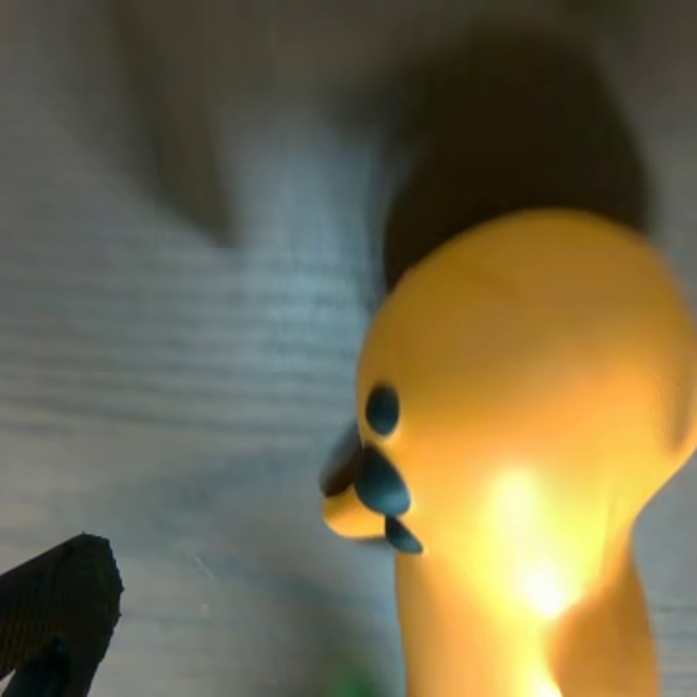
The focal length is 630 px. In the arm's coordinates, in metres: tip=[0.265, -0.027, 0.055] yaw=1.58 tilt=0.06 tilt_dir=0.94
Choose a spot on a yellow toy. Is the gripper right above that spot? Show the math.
Yellow toy: at (537, 368)
Going straight down, the gripper lands at: (396, 510)
Error right in the picture ≈ 0.021 m
Error up in the picture ≈ 0.027 m
Picture right, in the arm's axes = (cos(yaw), sin(yaw)) = (cos(1.58), sin(1.58)) = (-0.009, 1.000)
Picture up, in the arm's axes = (-sin(yaw), cos(yaw)) = (-1.000, -0.009)
Move = error right × picture right + error up × picture up = 0.021 × (-0.009, 1.000) + 0.027 × (-1.000, -0.009) = (-0.027, 0.021) m
New position = tip + move = (0.265, -0.027) + (-0.027, 0.021) = (0.238, -0.006) m
Distance to move = √((-0.027)² + 0.021²) = 0.034 m
Lined up (within 0.02 m)? 0.034 ≥ 0.02, so no
